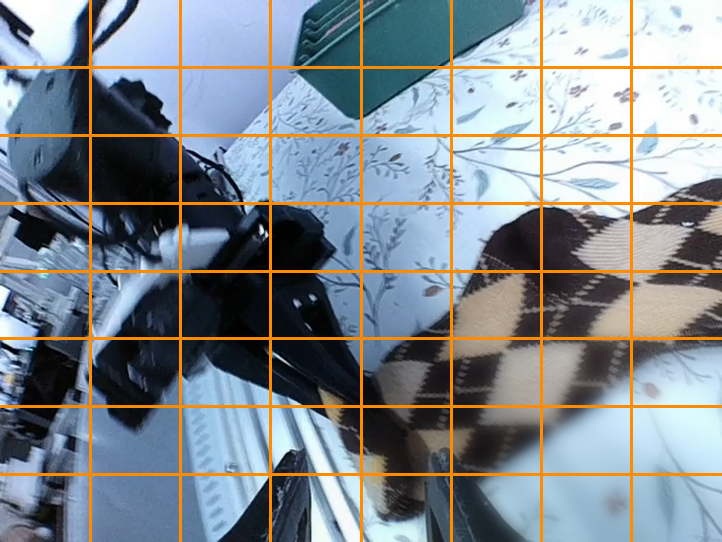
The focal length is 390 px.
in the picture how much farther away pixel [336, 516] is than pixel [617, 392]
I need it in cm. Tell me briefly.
Pixel [336, 516] is 4.8 centimetres farther back.
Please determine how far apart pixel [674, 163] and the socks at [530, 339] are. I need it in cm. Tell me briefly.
It's about 12.1 centimetres.
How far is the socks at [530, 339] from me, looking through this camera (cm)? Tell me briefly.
Approximately 14.8 centimetres.
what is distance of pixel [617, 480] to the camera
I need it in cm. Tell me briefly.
Close to 10.7 centimetres.
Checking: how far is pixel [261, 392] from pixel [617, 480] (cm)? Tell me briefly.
22.5 centimetres or so.
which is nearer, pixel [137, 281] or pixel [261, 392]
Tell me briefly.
It's pixel [137, 281].
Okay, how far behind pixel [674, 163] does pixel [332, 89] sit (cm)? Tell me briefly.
18.9 centimetres, approximately.
